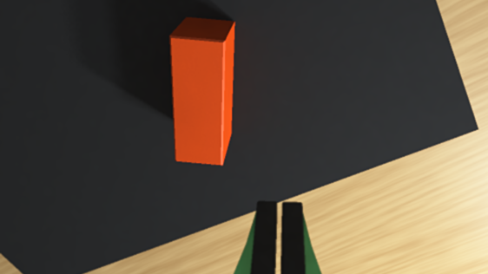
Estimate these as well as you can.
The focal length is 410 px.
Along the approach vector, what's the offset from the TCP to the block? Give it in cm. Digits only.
10.1
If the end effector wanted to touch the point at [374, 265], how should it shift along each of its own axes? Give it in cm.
right 6.8; down 17.6; forward 12.6
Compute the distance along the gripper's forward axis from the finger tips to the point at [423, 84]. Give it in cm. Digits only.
13.2
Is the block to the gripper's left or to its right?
left
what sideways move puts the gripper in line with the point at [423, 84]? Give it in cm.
right 7.9
